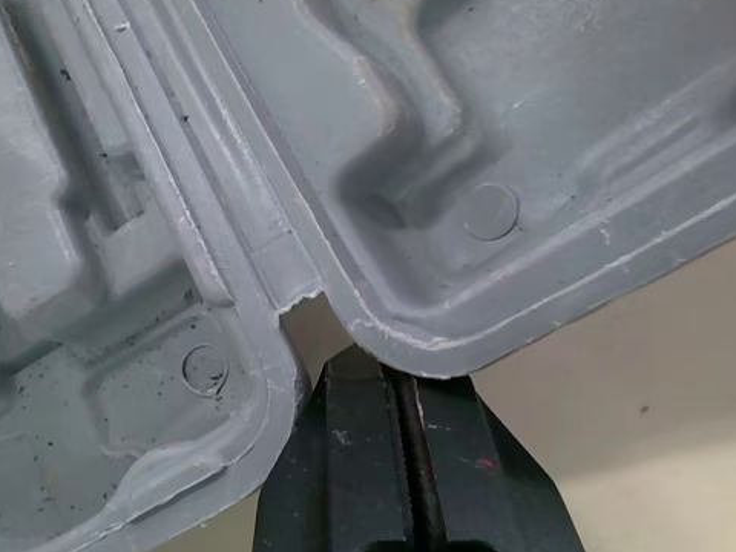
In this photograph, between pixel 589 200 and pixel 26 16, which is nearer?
pixel 589 200

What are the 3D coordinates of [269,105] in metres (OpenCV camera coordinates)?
(-0.016, -0.027, 0.096)

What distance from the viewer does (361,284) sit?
8.2 centimetres

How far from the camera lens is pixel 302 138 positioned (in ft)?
0.307

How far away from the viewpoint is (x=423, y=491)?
6.5cm

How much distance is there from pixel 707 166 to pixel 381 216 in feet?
0.140

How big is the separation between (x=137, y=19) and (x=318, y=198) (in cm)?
4.4

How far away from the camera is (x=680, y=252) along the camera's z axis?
0.227 ft

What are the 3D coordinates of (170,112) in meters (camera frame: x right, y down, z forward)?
(-0.031, -0.025, 0.092)

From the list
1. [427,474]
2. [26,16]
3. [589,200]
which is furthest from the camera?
[26,16]

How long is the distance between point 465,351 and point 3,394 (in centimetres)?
8.3

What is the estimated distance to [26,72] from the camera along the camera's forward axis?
0.344 ft

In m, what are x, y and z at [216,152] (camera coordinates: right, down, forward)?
(-0.023, -0.019, 0.090)

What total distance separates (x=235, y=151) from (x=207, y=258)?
18 mm

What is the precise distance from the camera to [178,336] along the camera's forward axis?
3.86 inches

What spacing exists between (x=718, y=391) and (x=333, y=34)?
0.256ft

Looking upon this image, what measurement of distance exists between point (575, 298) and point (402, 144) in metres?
0.034

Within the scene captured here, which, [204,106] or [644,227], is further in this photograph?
[204,106]

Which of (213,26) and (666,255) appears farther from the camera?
(213,26)

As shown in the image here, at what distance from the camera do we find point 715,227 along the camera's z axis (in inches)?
2.69

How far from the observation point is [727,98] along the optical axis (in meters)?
0.082

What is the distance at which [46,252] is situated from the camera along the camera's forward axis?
0.311 ft

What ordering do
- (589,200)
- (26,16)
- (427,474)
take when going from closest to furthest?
(427,474), (589,200), (26,16)
